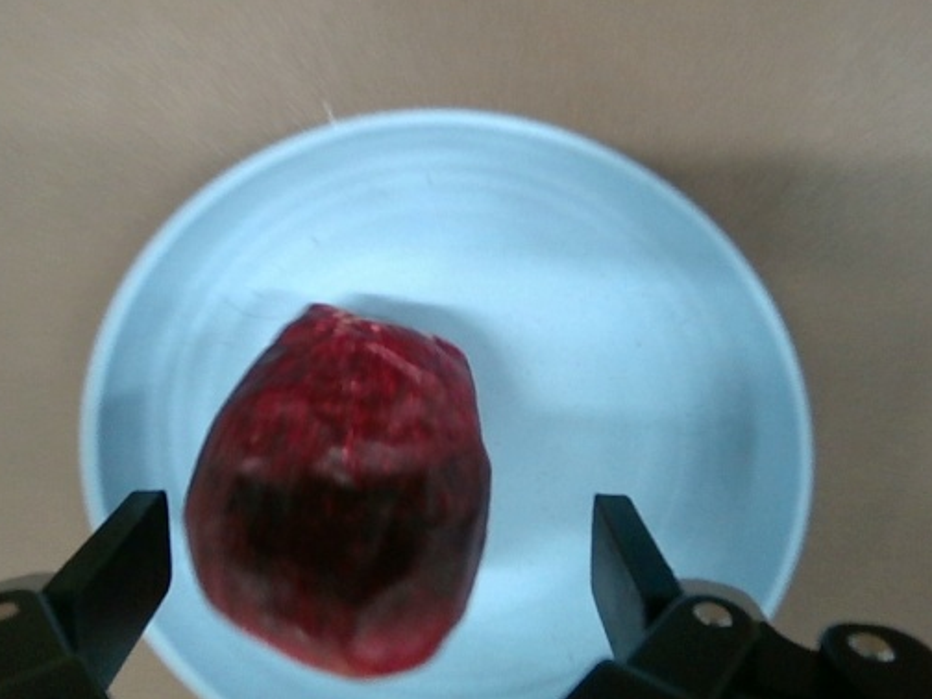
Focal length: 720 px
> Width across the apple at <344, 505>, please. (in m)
Roughly 0.063m.
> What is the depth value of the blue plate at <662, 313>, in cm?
Roughly 20.0cm.
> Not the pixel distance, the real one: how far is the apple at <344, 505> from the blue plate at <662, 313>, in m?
Roughly 0.109m.
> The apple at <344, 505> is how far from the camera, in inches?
Roughly 5.3in.
